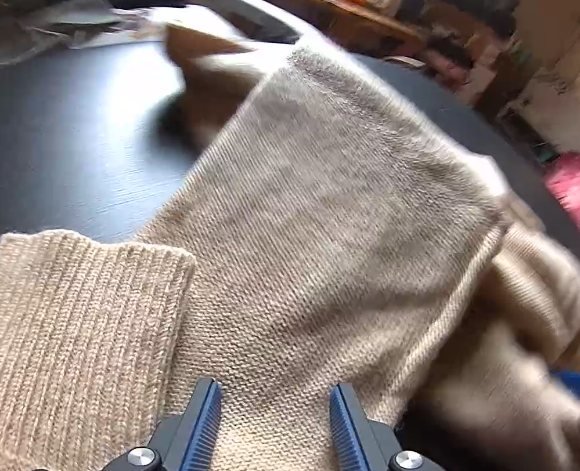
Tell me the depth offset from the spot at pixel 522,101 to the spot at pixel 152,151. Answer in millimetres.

around -1828 millimetres

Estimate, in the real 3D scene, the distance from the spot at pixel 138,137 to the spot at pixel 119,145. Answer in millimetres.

around 16 millimetres

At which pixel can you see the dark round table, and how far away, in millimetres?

50,152, 180 millimetres

